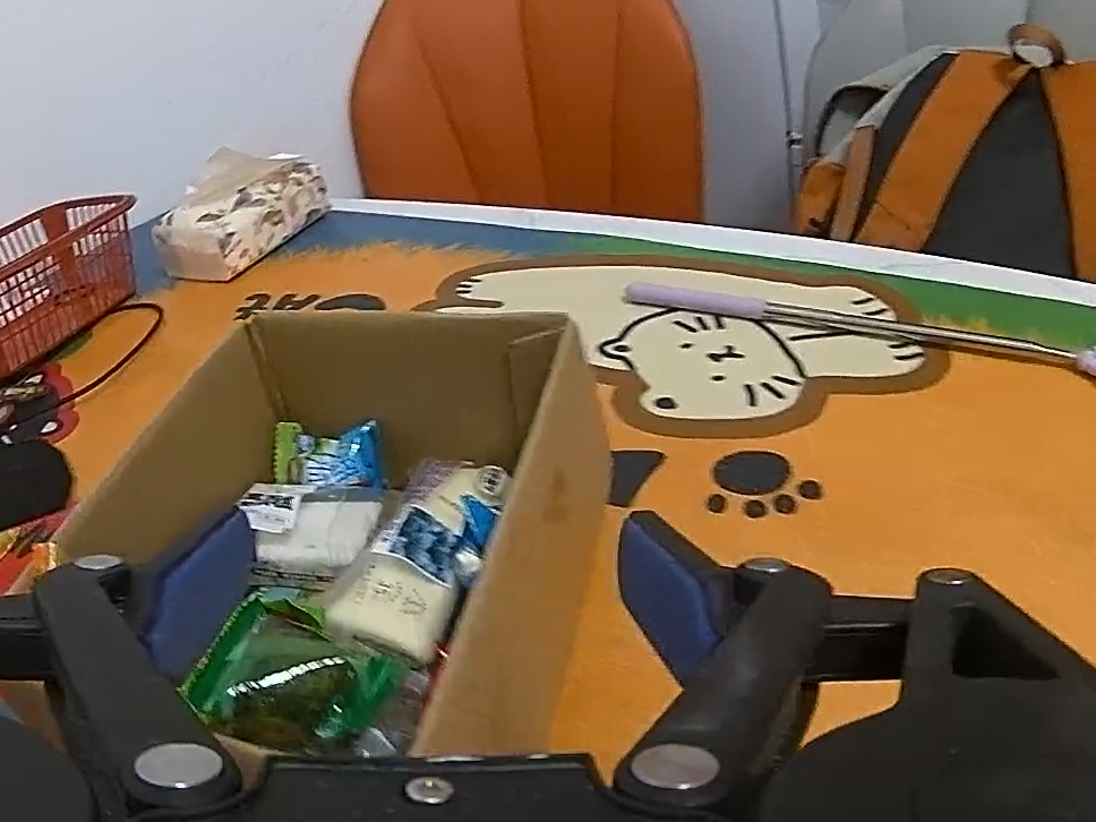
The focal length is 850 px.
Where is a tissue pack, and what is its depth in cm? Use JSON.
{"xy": [248, 219], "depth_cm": 70.4}
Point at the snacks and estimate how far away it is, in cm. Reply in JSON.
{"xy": [393, 557], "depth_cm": 29.7}
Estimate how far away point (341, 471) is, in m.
0.377
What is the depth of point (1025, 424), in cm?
34.0
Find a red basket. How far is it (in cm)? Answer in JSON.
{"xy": [33, 284], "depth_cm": 63.0}
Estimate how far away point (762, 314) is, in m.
0.474
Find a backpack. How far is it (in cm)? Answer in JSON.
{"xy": [994, 160], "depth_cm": 63.1}
